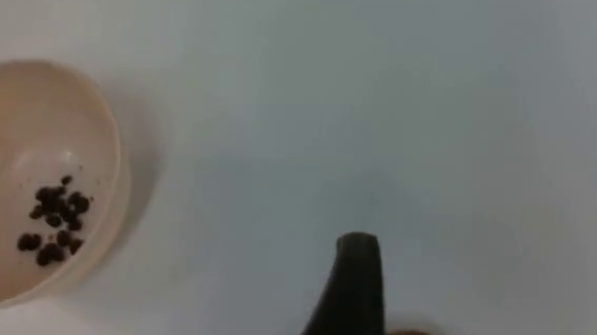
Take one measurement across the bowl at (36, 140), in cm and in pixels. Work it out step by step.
Physical span ≈ 13.1 cm
Opposite edges: (57, 63), (57, 289)
Apparent span = 289 - 63 = 226 px
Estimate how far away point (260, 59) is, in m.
0.46
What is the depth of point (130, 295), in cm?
39.6
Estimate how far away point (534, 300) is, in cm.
36.9
